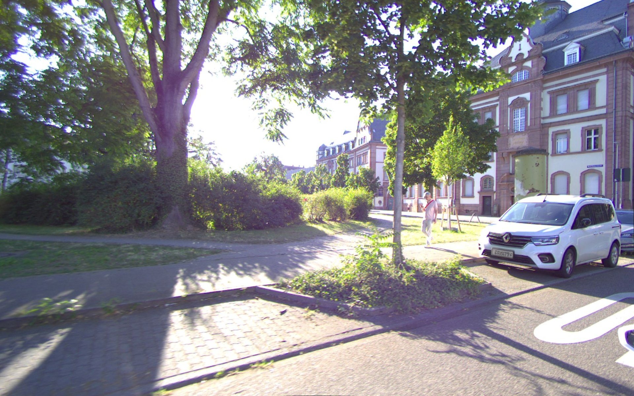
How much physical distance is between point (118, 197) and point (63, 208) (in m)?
6.25

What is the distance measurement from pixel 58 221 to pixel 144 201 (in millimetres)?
6843

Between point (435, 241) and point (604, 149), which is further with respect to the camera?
point (604, 149)

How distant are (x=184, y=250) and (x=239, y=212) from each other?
549 cm

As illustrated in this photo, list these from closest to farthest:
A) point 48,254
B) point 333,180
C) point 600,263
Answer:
1. point 48,254
2. point 600,263
3. point 333,180

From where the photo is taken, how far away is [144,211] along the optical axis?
10.9 metres

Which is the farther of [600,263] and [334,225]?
[334,225]

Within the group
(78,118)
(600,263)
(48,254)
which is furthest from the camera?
(78,118)

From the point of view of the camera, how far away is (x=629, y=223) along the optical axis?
1084 centimetres

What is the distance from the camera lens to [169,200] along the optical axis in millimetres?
11296

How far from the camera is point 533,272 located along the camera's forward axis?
7183 mm

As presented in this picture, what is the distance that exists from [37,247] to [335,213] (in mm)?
14585

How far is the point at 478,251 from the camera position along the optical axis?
7.88 meters

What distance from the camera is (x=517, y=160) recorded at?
1725cm

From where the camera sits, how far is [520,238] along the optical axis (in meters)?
7.18

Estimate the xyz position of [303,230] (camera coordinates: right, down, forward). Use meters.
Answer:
(-0.60, 1.11, 12.36)

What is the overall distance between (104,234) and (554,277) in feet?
39.6

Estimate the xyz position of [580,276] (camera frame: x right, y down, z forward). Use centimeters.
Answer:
(559, 156, 695)

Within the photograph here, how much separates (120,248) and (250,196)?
6.08 meters

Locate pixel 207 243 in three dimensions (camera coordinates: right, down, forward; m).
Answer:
(-3.10, 1.14, 9.00)

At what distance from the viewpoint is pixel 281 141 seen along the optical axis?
44.7ft

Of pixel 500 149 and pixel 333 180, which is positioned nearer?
pixel 500 149

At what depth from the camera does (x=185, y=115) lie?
1246 centimetres
